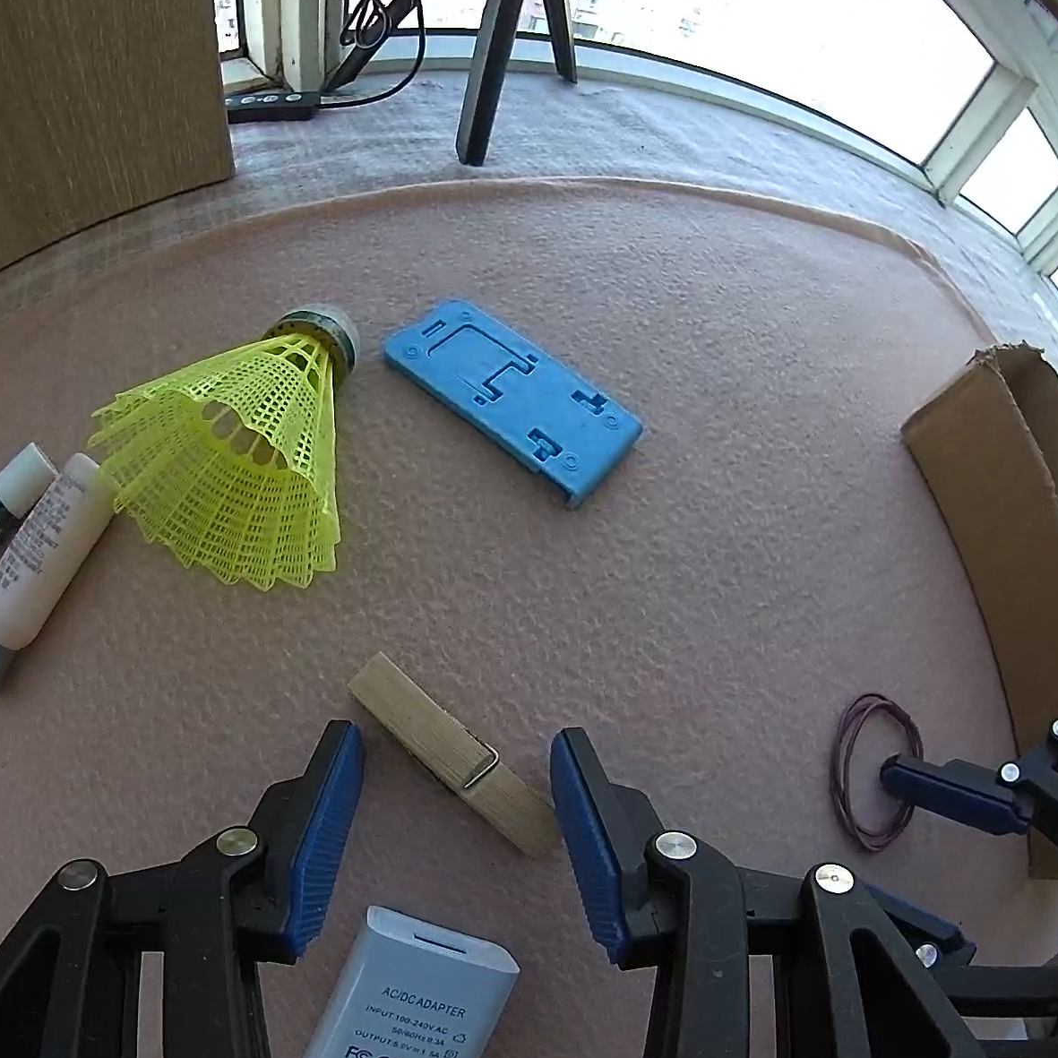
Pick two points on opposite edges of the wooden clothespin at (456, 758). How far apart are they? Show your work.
Real size ≈ 1.2 cm
Endpoints: (439, 779), (475, 736)
Size in the image = sqrt((475 - 439)^2 + (779 - 736)^2) = 56 px
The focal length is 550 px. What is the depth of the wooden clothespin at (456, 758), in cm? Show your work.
Distance from the camera = focal length * real size / size in the image = 550 * 1.2 / 56 = 11.8 cm
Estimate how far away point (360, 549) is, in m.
0.14
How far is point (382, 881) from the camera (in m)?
0.12
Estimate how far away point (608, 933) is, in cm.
6.6
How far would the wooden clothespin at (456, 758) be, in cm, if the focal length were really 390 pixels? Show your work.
Distance from the camera = focal length * real size / size in the image = 390 * 1.2 / 56 = 8.4 cm
